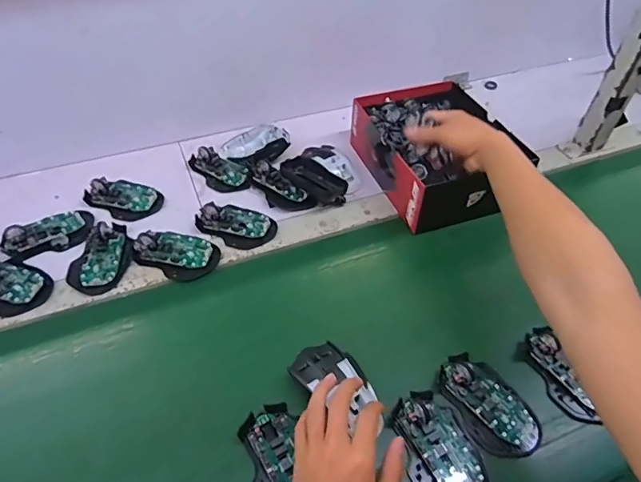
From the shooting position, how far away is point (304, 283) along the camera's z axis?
64.4 cm

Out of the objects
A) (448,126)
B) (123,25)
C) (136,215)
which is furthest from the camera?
(123,25)

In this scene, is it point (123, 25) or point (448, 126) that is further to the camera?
point (123, 25)

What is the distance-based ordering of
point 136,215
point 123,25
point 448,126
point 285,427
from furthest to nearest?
point 123,25 → point 136,215 → point 448,126 → point 285,427

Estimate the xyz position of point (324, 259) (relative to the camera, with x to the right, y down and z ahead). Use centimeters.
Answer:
(0.6, 2.5, 65.7)

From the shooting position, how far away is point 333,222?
68.9cm

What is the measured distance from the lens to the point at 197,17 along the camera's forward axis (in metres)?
0.812

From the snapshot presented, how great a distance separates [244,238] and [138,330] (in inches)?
7.10

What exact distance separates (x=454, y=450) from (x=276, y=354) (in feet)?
0.796

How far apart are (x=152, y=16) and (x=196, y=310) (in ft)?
1.646

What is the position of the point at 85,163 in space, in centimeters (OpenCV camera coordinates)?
(-37.9, -12.4, 76.2)

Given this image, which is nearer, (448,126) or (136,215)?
(448,126)

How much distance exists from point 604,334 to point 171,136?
74.9 cm

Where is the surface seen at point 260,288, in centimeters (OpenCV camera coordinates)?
(-8.0, 6.4, 63.3)

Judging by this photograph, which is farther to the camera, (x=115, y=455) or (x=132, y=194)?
(x=132, y=194)

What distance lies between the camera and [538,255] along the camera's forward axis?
45.9 cm

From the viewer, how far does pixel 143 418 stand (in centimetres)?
52.4

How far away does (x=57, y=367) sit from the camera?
52.7 cm

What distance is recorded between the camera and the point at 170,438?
522mm

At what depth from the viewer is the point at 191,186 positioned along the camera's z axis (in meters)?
0.740

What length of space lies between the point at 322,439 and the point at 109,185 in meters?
0.514

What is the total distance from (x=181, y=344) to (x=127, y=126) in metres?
0.441

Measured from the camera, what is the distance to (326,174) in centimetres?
71.9
